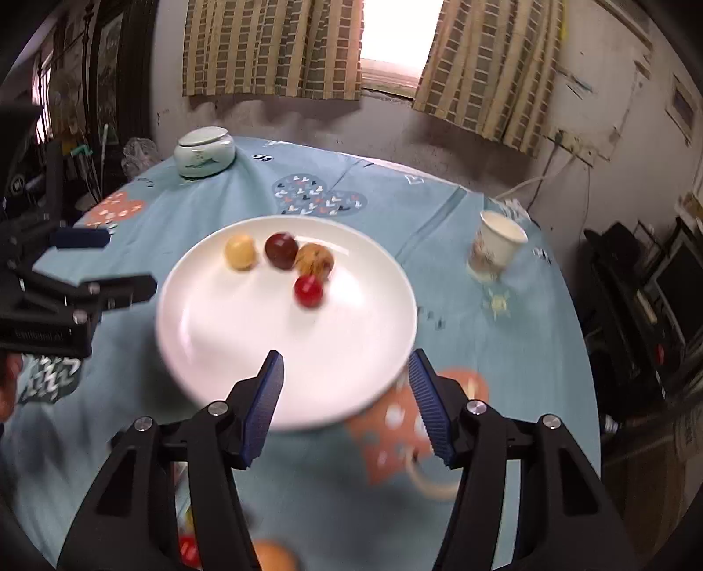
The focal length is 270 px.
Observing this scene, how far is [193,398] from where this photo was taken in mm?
192

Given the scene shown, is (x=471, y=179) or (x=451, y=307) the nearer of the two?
(x=451, y=307)

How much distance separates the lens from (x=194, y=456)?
0.05m

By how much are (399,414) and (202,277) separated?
0.25 meters

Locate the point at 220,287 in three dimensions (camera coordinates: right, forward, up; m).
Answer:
(-0.141, 0.277, 0.000)

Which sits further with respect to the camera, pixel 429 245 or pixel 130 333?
pixel 429 245

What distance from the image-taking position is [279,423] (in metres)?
0.17

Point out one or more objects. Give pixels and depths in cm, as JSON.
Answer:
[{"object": "pale green lidded jar", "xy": [204, 151], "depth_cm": 42.3}, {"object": "yellow fruit", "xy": [239, 251], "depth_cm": 28.0}, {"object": "orange-brown fruit", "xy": [314, 259], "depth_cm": 28.1}, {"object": "white plate", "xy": [246, 351], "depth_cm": 23.1}, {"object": "dark red fruit", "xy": [281, 250], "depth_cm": 28.7}, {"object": "paper cup", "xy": [496, 245], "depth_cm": 30.2}]

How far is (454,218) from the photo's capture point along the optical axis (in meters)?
0.45

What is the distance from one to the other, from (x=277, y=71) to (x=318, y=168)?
641 mm

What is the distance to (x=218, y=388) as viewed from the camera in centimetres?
19.6

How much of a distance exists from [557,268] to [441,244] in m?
0.26

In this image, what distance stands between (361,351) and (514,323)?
20.1 centimetres

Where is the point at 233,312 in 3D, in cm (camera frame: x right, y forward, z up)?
(-11.7, 25.7, -2.6)

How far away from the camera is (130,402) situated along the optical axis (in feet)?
0.57

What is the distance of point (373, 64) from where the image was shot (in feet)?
2.47

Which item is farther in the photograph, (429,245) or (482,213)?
(429,245)

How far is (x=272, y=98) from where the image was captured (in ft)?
3.00
